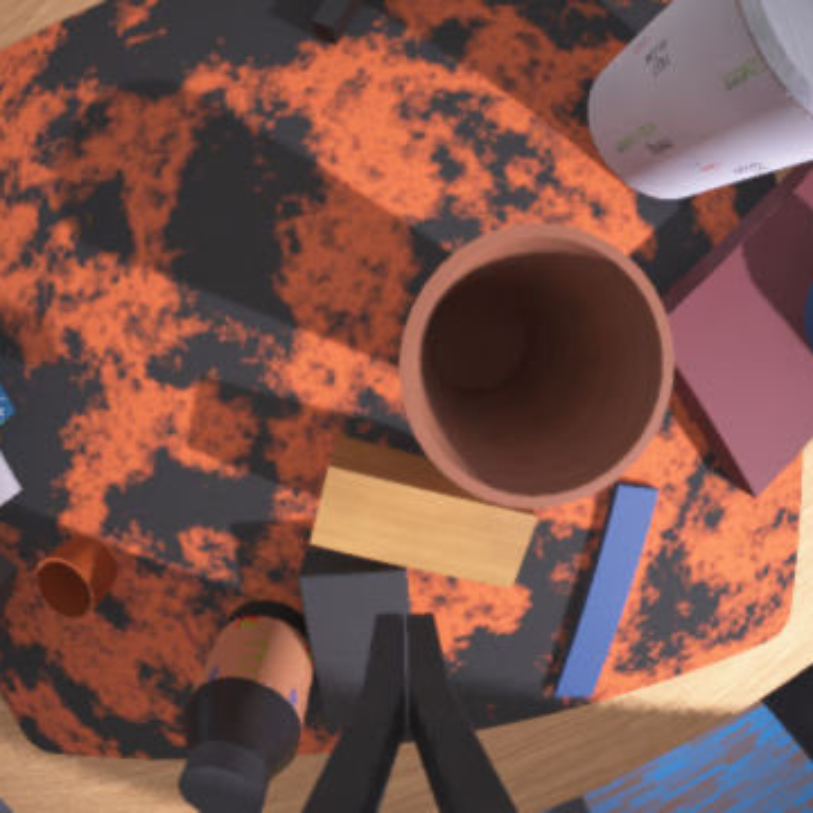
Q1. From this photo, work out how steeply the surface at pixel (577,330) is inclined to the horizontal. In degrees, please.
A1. 84

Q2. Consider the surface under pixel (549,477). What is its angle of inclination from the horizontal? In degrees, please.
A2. 85

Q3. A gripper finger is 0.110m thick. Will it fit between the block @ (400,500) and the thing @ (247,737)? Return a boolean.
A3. False

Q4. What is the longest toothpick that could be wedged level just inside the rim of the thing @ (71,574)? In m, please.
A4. 0.029

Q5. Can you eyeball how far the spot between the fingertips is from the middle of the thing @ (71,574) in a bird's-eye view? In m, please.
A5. 0.155

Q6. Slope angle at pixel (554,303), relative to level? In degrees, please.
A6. 84

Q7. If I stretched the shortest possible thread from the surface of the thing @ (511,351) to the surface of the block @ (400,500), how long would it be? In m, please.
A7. 0.025

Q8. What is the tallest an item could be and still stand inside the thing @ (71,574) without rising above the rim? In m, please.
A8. 0.026

